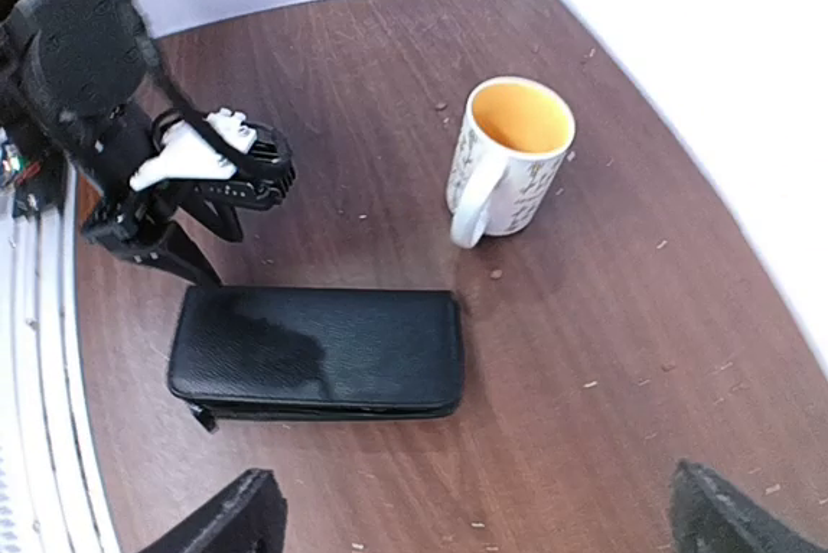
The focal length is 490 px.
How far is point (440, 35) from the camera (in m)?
0.60
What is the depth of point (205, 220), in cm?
32.7
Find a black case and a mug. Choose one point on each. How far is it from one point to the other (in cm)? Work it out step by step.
Black case: at (261, 354), depth ≈ 32.4 cm
Mug: at (517, 126), depth ≈ 42.3 cm
Difference in the image plane ≈ 26.4 cm
Depth difference = 42.3 - 32.4 = 9.9 cm
Distance = √(difference in the image plane² + depth difference²) = √(26.4² + 9.9²) = 28.2 cm
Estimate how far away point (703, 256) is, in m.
0.49
